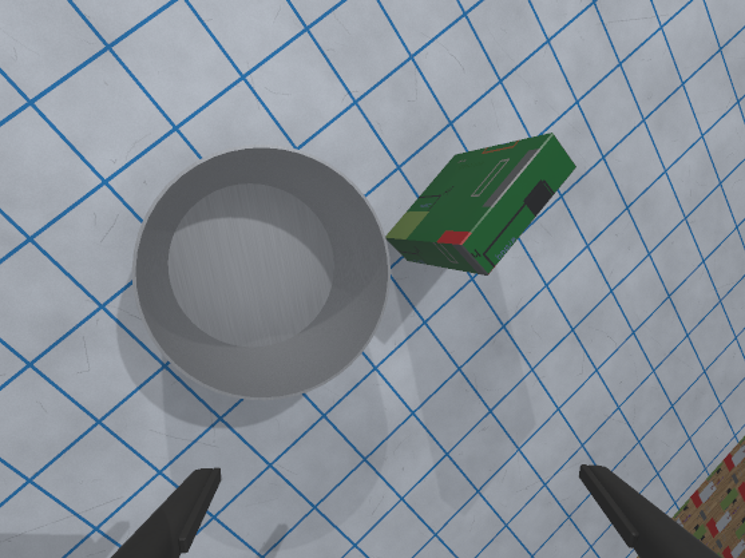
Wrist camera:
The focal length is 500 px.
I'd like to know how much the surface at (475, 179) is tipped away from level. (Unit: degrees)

90°

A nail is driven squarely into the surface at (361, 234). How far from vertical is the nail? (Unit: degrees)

80°

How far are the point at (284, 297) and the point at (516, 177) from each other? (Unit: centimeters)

16 centimeters

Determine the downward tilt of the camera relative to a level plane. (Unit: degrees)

68°

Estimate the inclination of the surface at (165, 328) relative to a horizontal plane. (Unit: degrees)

79°

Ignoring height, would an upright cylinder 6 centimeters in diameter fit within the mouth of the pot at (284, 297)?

yes

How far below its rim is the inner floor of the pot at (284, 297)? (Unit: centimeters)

6 centimeters

